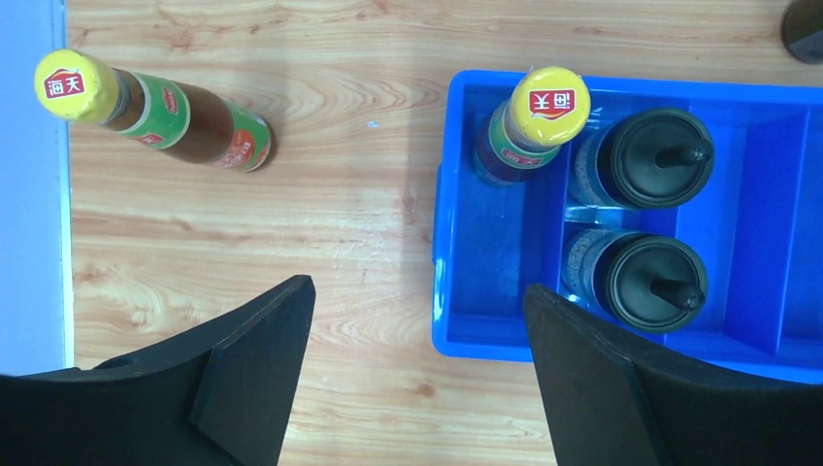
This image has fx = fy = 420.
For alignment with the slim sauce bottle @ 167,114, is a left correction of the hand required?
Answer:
yep
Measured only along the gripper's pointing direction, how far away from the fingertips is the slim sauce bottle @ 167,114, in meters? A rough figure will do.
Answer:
0.12m
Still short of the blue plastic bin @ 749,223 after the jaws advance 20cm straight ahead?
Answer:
nope
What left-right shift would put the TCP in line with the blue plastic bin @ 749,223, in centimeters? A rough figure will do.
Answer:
27cm to the right
